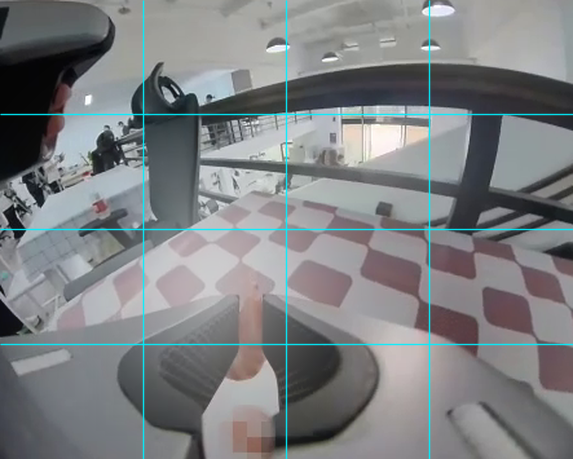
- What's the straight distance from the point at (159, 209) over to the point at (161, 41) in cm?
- 421.0 centimeters
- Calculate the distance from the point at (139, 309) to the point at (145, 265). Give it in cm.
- 10.5 centimeters
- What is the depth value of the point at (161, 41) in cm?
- 221.6 centimeters
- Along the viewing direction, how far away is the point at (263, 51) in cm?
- 385.5 centimeters
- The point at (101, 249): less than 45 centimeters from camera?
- Nope
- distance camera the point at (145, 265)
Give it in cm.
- 32.3 centimeters
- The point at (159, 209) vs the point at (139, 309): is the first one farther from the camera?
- Yep
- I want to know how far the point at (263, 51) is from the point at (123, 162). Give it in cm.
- 472.7 centimeters
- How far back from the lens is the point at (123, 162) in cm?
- 161.9 centimeters
